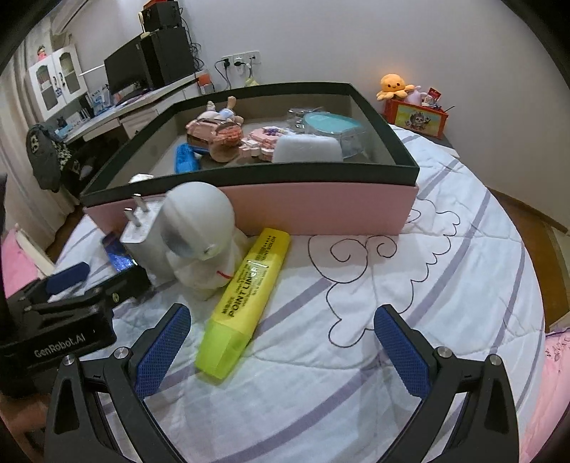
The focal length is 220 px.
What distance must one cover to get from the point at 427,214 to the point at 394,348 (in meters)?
0.12

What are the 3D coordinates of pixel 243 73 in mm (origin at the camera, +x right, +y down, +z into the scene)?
(-225, -1024, 1015)

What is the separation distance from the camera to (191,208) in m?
0.10

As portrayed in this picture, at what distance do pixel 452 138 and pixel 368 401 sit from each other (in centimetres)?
155.2

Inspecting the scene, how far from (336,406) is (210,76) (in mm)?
1574

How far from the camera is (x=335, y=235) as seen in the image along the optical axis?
153 mm

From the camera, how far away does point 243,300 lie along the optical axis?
120 mm

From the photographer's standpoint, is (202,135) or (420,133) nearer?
(202,135)

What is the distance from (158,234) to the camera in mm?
124

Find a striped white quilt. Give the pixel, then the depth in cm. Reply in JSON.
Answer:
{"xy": [356, 356], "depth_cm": 10.3}

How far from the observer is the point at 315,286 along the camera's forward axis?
0.435ft

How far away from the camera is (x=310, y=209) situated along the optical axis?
0.14 metres

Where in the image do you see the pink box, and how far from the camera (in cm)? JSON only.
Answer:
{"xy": [321, 210], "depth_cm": 13.7}

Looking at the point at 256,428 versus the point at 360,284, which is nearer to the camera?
the point at 256,428

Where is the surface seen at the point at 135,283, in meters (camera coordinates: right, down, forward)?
(-0.092, 0.025, 0.117)

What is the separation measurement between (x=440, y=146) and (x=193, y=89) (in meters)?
1.38

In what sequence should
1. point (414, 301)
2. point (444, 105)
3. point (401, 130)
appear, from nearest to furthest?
point (414, 301), point (401, 130), point (444, 105)

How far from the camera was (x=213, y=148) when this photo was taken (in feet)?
0.65

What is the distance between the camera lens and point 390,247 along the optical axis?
0.14 m
